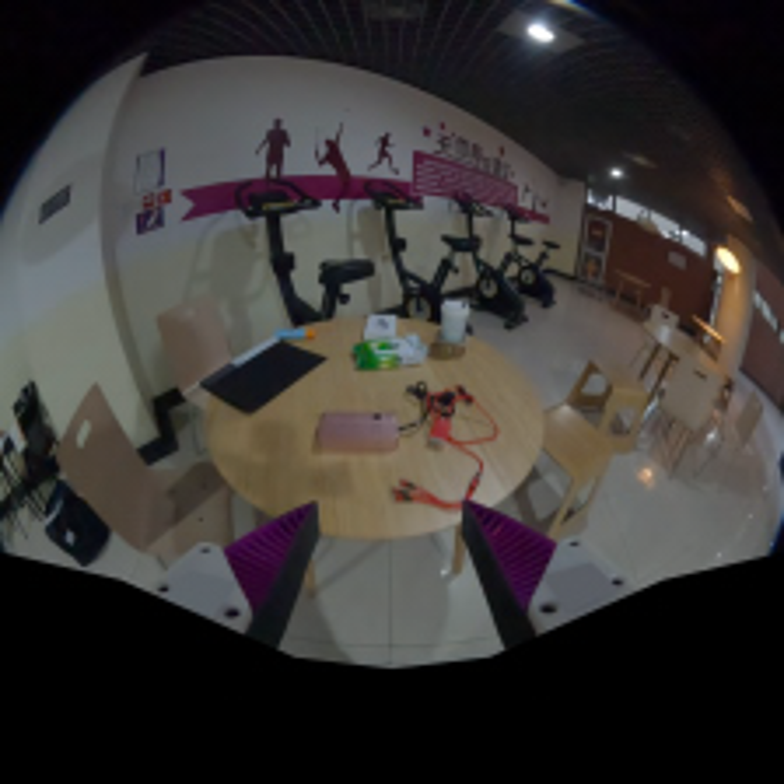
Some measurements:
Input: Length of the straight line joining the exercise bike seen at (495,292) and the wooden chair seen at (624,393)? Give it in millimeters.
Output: 2287
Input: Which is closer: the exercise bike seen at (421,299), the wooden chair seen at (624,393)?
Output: wooden chair
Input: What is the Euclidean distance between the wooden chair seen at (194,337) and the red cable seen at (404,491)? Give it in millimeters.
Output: 1380
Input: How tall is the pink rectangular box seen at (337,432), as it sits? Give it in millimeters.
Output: 34
